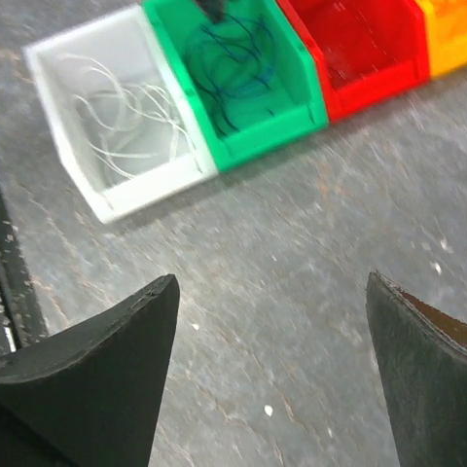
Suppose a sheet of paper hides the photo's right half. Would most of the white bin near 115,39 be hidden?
no
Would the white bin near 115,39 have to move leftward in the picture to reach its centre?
no
